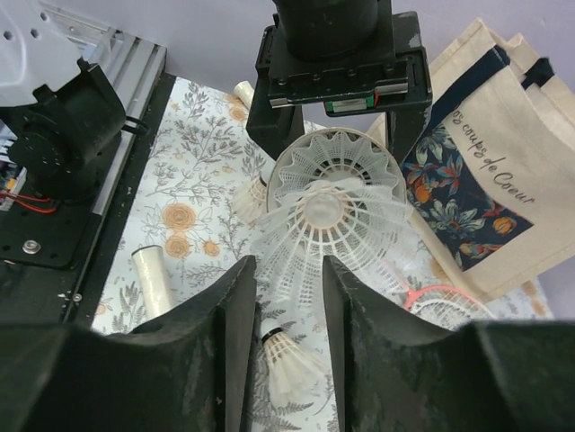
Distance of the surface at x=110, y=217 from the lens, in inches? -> It's 15.7 in away.
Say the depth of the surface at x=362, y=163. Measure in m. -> Close to 0.185 m.
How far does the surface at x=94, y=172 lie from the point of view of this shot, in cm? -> It's about 38.9 cm away.
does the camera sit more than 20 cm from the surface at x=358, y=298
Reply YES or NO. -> NO
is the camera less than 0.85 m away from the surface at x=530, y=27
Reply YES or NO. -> YES
